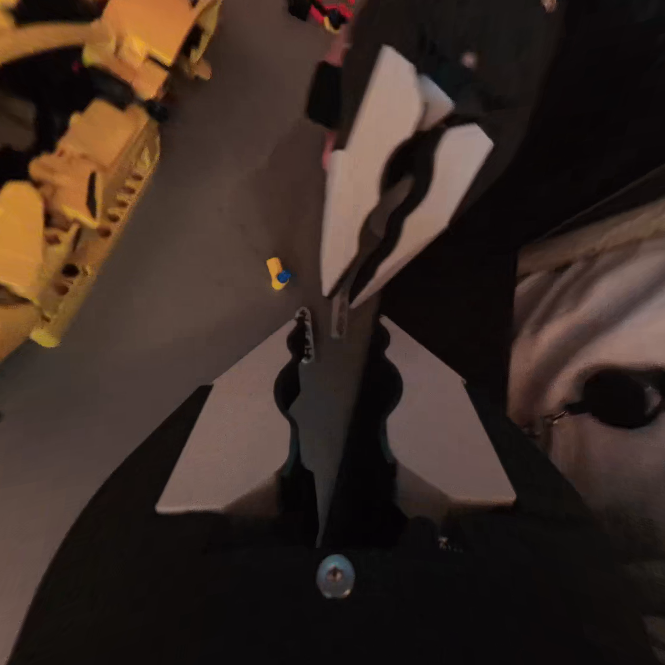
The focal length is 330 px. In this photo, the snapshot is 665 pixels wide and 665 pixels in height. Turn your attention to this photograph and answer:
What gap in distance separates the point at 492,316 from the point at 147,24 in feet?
0.75

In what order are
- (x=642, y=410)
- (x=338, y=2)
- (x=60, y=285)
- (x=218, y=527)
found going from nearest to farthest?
1. (x=218, y=527)
2. (x=60, y=285)
3. (x=642, y=410)
4. (x=338, y=2)

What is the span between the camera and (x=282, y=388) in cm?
9.6

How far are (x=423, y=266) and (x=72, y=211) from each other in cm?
17.9

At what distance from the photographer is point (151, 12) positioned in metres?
0.13

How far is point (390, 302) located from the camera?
20.5 centimetres

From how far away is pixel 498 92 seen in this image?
0.14 meters

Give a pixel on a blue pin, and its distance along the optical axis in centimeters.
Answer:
[282, 275], 17.2 centimeters

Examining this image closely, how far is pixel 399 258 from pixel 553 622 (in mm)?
140

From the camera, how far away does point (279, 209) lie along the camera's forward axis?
198 mm

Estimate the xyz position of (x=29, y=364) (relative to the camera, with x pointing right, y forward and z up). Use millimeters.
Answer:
(-116, 129, -13)

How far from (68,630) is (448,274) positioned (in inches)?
8.90

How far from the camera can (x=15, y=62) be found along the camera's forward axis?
11.7 cm

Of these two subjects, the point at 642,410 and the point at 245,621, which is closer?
the point at 245,621

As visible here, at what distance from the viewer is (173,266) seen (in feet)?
0.53

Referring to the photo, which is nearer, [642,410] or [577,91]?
[642,410]

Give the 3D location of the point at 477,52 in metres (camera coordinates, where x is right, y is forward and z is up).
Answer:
(0.060, 0.138, 0.115)

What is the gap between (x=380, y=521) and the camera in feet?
0.51
